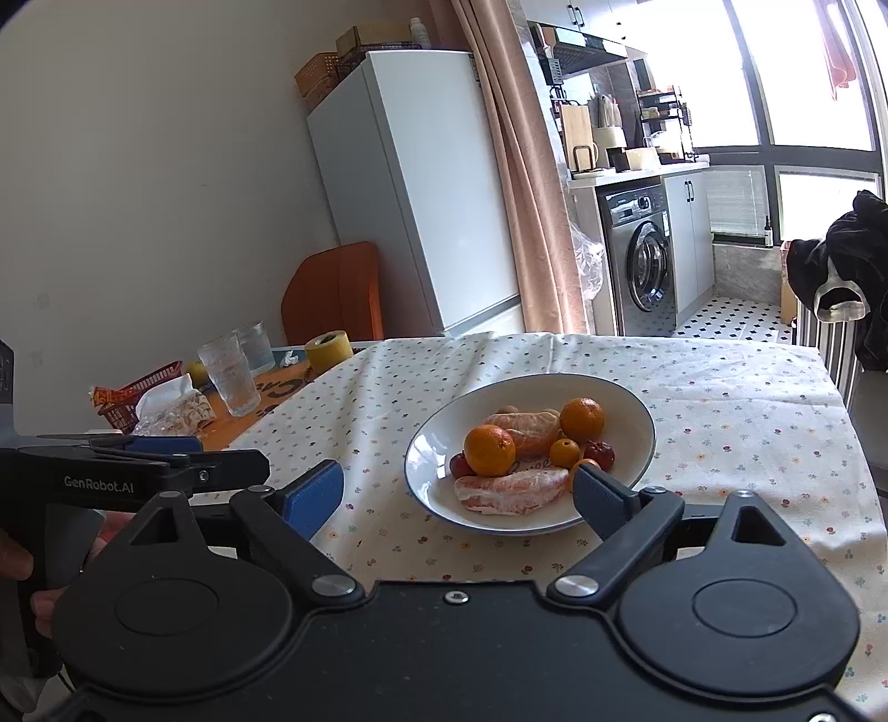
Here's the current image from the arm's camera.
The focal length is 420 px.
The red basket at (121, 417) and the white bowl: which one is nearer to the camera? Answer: The white bowl is in front.
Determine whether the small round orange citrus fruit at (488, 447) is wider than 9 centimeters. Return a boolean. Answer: false
